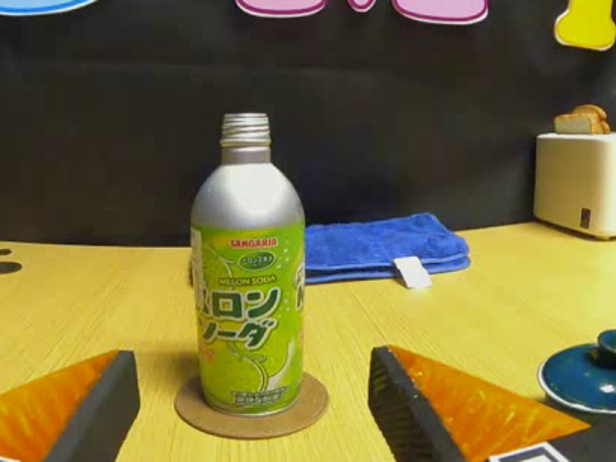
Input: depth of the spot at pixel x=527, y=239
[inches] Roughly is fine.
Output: approx. 28 in
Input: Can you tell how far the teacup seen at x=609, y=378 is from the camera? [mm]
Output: approx. 203 mm
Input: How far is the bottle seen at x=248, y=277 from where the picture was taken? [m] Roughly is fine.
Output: approx. 0.26 m
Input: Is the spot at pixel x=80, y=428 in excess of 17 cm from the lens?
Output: no
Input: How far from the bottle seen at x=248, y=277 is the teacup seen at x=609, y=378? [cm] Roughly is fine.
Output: approx. 20 cm
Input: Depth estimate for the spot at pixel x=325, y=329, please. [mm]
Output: approx. 442 mm
